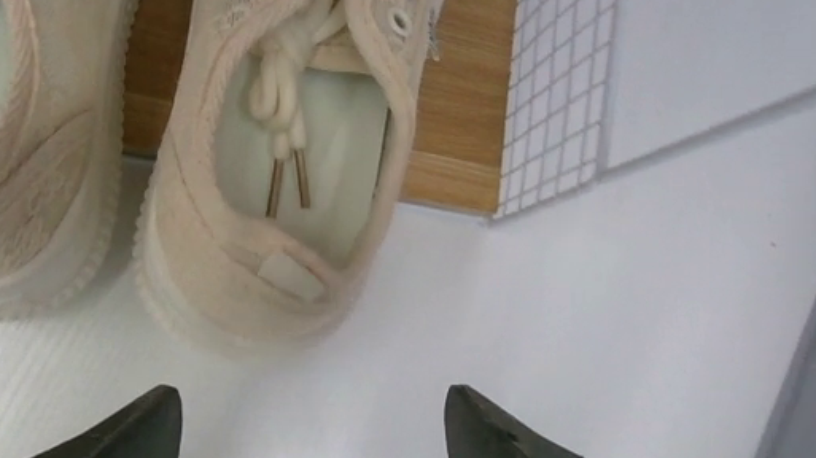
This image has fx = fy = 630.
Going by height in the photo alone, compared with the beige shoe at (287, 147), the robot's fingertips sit lower.
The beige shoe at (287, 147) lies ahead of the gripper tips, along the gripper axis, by 6.8 cm.
